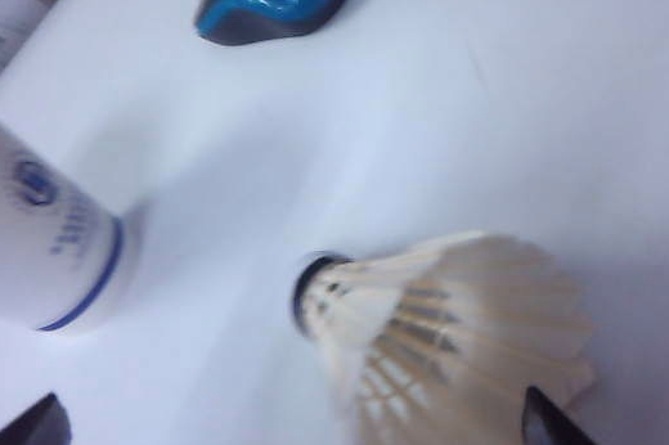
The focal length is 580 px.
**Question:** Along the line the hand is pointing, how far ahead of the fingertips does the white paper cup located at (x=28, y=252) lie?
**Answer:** About 10.0 centimeters.

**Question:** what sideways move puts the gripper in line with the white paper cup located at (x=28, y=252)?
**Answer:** Left by 10.9 centimeters.

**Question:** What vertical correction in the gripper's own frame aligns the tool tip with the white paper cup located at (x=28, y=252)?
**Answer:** Down by 5.4 centimeters.

